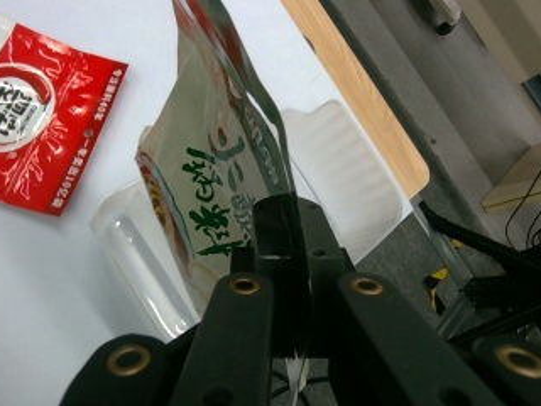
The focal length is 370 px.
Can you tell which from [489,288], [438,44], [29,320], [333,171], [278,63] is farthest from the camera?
[438,44]

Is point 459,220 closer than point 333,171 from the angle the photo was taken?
No

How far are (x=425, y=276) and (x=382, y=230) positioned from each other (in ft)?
3.663

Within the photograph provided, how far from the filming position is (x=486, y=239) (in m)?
1.237

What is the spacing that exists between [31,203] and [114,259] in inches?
2.96

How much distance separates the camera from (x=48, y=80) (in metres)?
0.309

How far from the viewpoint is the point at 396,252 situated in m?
1.286

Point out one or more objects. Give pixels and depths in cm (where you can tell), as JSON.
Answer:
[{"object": "tub", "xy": [344, 144], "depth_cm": 35.1}, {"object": "pouch", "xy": [212, 186]}]

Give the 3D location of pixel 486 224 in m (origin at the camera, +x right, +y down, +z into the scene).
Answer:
(0.855, 0.084, 1.496)

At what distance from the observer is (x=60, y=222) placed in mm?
284

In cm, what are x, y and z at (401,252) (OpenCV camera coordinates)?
(45.2, 17.3, 129.6)

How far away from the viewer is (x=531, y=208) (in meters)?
1.463

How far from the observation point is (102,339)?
27.5cm

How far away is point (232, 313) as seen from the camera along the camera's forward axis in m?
0.062

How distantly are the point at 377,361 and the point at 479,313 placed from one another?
155.1cm

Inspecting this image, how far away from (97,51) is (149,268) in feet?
0.692

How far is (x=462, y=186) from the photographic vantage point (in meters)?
1.497

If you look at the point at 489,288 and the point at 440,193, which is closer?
the point at 489,288
